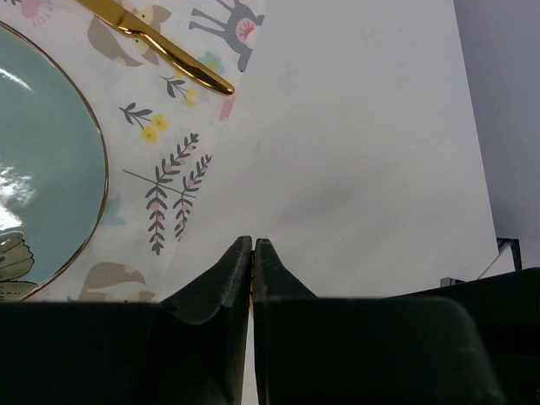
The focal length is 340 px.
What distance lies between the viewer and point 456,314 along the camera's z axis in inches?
1.37

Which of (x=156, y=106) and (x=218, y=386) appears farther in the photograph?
(x=156, y=106)

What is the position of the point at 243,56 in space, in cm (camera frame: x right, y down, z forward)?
(-2.7, -14.6, 34.0)

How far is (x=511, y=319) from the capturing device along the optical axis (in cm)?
13.1

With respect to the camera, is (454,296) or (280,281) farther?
(454,296)

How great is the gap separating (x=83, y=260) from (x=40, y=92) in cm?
12.4

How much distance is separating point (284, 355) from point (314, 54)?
0.412m

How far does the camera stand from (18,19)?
23.2 centimetres

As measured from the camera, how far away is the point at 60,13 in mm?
247

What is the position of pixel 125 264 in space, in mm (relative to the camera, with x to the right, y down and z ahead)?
(-117, 50, 273)

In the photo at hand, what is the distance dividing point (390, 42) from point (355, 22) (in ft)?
0.240

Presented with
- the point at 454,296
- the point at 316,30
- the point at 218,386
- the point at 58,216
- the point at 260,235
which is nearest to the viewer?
the point at 218,386

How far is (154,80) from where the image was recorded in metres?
0.287

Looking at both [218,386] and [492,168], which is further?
[492,168]

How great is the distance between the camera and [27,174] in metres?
0.231

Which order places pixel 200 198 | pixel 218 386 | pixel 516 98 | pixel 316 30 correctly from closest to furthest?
pixel 218 386 < pixel 200 198 < pixel 316 30 < pixel 516 98

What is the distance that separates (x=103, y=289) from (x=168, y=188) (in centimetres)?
9.7

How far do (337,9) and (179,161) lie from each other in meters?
0.285

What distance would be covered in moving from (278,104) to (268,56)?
50 mm

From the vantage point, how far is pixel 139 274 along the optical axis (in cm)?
28.0

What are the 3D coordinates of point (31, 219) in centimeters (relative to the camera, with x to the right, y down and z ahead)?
(-16.5, 1.2, 23.1)

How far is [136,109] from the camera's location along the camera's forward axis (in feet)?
0.914

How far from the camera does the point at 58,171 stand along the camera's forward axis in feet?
0.788
